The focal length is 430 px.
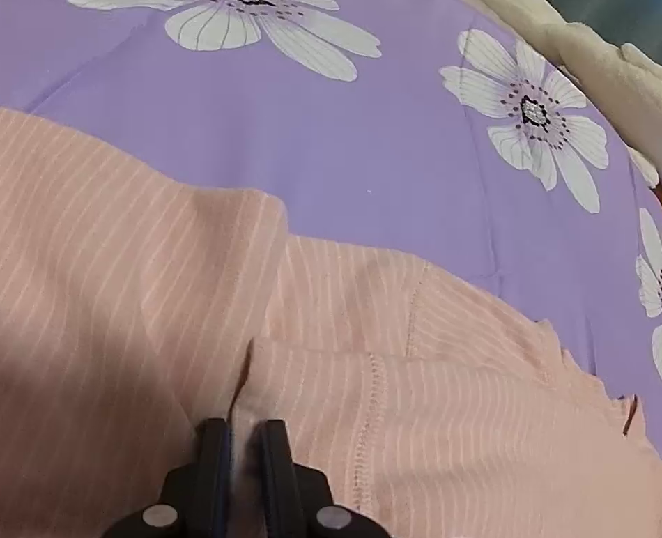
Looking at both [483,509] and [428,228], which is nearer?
[483,509]

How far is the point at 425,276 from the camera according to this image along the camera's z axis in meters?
0.179

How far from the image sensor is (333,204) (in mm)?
184

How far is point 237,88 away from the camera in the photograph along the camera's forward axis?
201 mm

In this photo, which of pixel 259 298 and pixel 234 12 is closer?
pixel 259 298

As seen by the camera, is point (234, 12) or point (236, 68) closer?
point (236, 68)

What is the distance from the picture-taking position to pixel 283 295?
0.137m

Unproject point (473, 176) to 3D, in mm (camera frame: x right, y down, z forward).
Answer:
(100, -65, 282)

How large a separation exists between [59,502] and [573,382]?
0.241 metres

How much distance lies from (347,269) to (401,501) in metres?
0.084

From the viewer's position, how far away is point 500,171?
1.042ft

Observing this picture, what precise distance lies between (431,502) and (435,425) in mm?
27

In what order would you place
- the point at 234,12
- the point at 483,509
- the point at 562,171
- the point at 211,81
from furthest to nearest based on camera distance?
1. the point at 562,171
2. the point at 234,12
3. the point at 211,81
4. the point at 483,509

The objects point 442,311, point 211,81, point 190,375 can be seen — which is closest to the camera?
point 190,375

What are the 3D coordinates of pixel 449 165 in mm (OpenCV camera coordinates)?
(80, -69, 272)

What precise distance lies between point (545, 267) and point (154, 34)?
0.281m

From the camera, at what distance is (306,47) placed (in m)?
0.275

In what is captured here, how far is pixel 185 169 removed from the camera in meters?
0.152

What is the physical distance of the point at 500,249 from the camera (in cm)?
24.5

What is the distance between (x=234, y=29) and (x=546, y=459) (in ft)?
0.971

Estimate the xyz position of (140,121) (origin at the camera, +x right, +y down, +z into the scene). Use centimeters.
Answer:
(-7.5, -6.3, 15.6)

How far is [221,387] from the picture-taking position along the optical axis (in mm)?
107

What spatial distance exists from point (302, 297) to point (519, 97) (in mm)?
406
